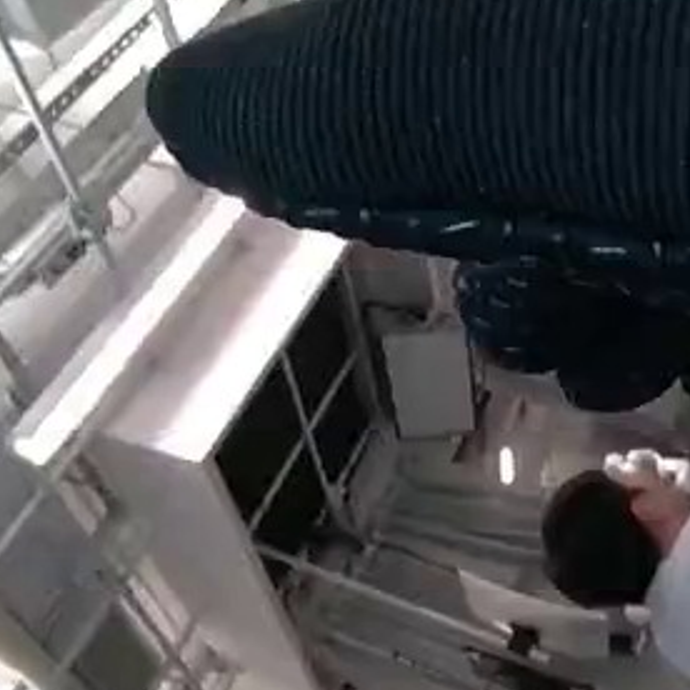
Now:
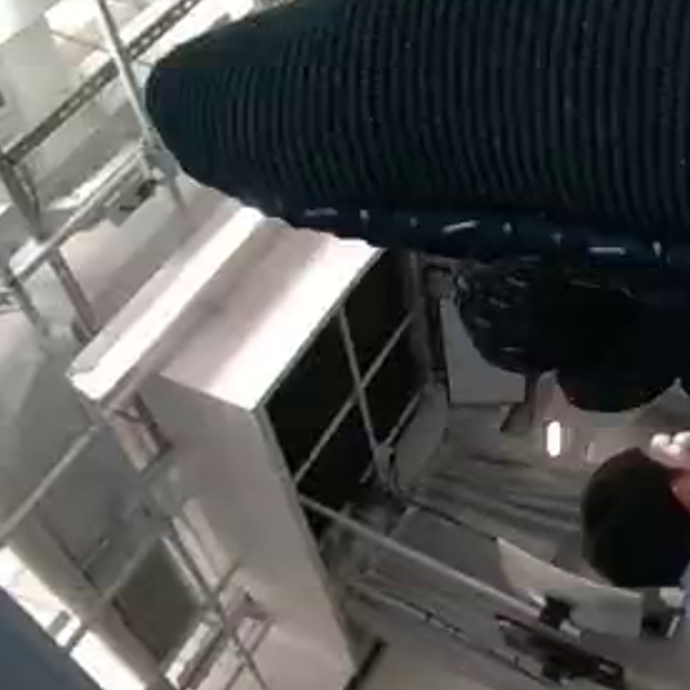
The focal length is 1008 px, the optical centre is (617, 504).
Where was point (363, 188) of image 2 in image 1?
on the gripper
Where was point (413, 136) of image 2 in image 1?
on the gripper
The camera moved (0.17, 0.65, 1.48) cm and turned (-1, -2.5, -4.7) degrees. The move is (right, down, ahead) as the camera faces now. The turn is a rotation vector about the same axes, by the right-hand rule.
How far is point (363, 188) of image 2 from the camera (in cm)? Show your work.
Same point in image 1: it moves with the camera, so can't triangulate
Depth by eye ≈ 7.4 cm
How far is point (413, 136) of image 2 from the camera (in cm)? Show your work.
Same point in image 1: it moves with the camera, so can't triangulate
Depth by eye ≈ 7.0 cm
